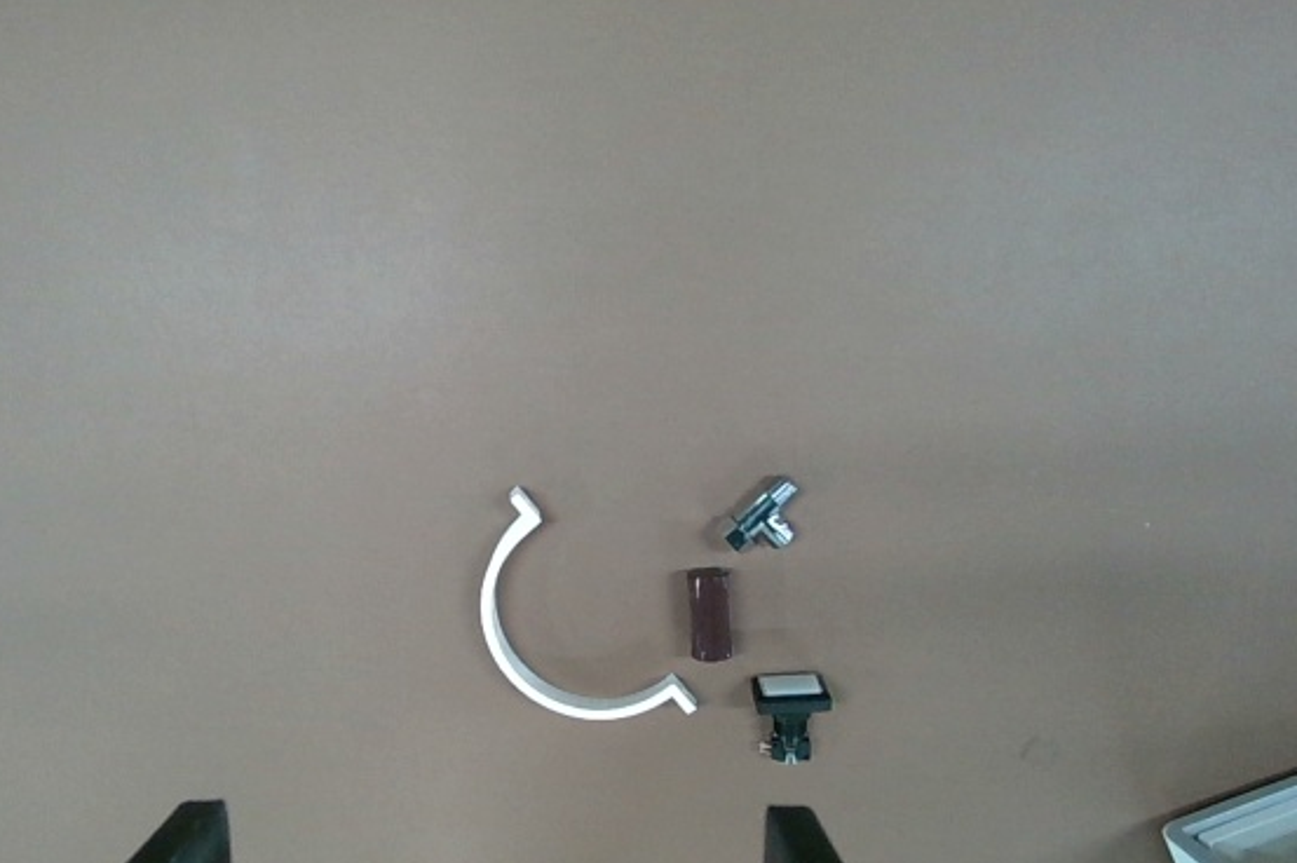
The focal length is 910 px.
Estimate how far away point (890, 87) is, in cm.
57.7
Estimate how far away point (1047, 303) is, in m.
0.595
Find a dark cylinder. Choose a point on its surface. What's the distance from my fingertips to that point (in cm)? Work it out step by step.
Where the fingertips would meet: at (496, 857), depth ≈ 16.4 cm
Dark cylinder: at (704, 580), depth ≈ 61.6 cm
Forward = object depth - fingertip depth = 61.6 - 16.4 = 45.2 cm
Right of the fingertips ≈ 11.2 cm
Down from the fingertips ≈ -1.7 cm
Straight-line distance = √(forward² + right² + down²) = √(45.2² + 11.2² + (-1.7)²) = 46.6 cm
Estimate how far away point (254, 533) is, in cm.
65.9
